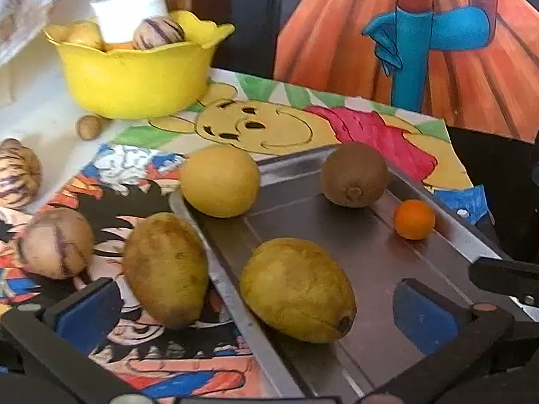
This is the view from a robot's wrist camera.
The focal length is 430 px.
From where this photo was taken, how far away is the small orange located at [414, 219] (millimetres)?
approximately 309 mm

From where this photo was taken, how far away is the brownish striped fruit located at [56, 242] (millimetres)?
approximately 241 mm

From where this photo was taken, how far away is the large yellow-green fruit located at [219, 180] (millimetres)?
approximately 313 mm

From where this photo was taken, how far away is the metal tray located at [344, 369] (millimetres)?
approximately 221 mm

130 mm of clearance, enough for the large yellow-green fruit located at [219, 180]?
yes

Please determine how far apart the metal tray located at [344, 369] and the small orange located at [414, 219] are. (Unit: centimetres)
approximately 13.6 cm

